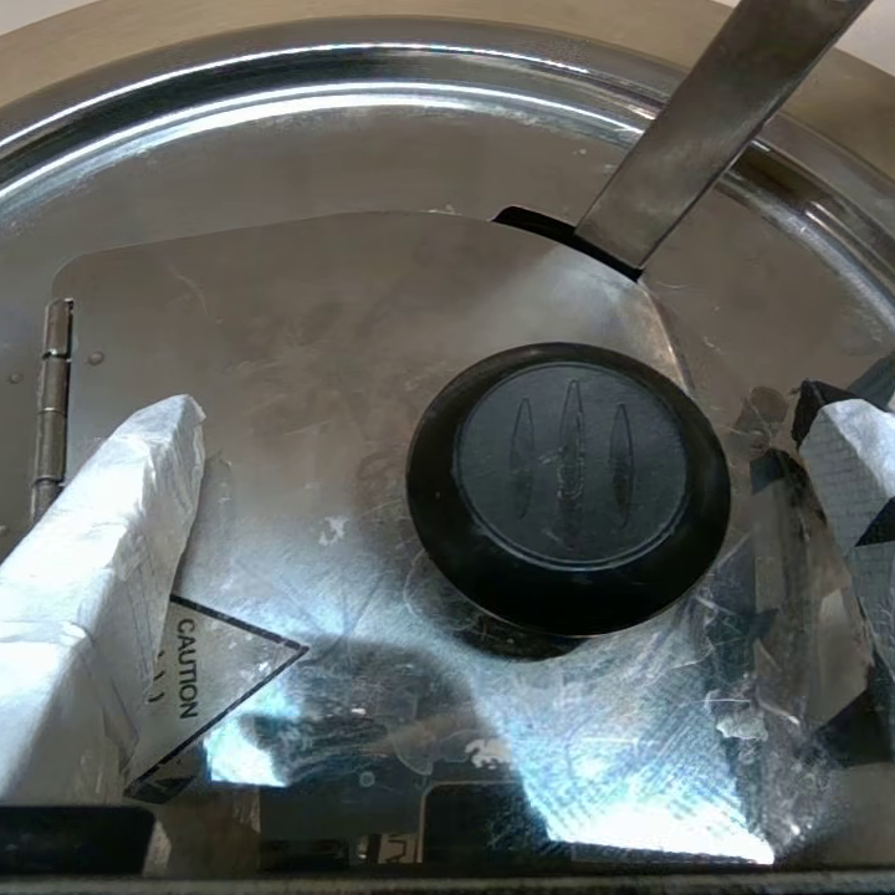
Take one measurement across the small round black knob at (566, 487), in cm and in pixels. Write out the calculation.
Actual span ≈ 4.0 cm
Endpoints: (462, 592), (671, 383)
Span in pixels = √((671 − 462)² + (592 − 383)²) = 296 px
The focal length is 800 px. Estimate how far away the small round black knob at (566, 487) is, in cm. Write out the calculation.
Distance from the camera = focal length × actual span / span in pixels = 800 × 4.0 / 296 = 10.8 cm
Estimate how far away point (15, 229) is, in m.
0.15
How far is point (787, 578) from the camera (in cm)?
11.6
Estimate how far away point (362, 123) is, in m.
0.17
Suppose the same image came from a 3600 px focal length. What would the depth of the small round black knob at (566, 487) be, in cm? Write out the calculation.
Distance from the camera = focal length × actual span / span in pixels = 3600 × 4.0 / 296 = 48.6 cm
